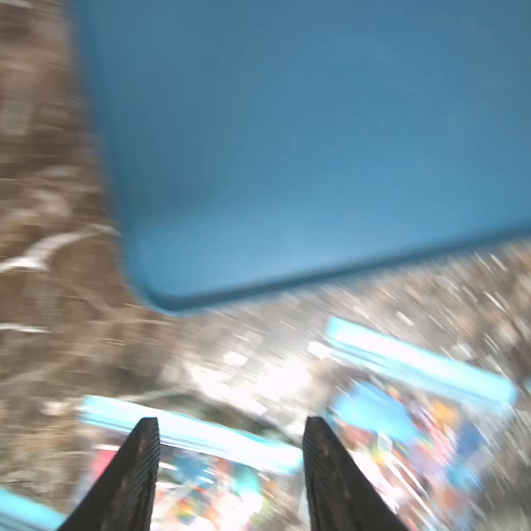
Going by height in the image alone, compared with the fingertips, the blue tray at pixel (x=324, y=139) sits higher.
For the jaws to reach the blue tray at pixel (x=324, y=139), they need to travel 6 centimeters right, 7 centimeters up and 15 centimeters forward.
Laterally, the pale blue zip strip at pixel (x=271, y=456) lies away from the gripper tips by 3 centimeters right.
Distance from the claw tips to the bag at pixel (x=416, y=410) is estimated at 20 centimeters.
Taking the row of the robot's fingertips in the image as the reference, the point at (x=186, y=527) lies below it.
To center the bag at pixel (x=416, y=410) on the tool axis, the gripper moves 14 centimeters right and 11 centimeters down.
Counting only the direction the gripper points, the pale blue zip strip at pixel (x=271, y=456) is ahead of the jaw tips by 8 centimeters.
